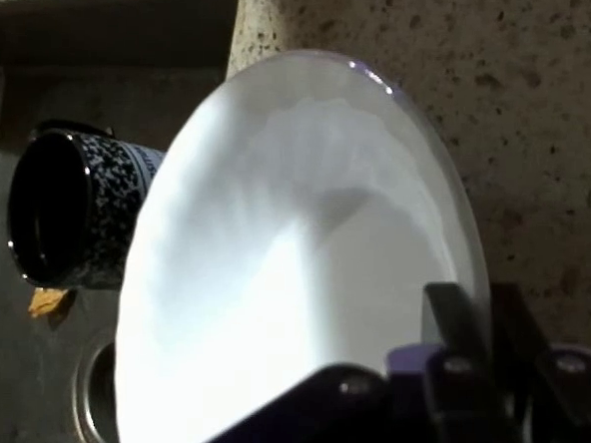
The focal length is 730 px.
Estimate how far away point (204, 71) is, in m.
0.539
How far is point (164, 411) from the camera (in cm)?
26.5
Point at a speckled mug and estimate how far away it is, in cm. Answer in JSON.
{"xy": [84, 172], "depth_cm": 37.0}
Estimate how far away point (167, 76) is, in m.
0.569
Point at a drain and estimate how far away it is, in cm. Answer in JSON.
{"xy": [93, 378], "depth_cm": 62.4}
